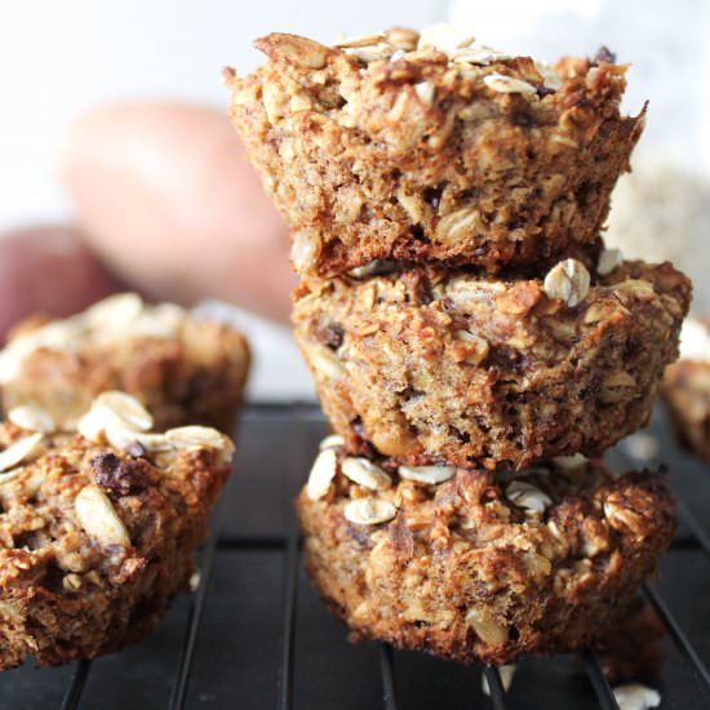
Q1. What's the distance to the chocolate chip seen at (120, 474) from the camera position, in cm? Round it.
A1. 28 cm.

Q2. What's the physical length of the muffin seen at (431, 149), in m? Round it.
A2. 0.06 m.

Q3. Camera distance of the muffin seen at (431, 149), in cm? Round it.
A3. 26 cm.

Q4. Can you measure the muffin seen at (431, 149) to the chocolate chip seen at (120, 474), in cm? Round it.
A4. 8 cm.

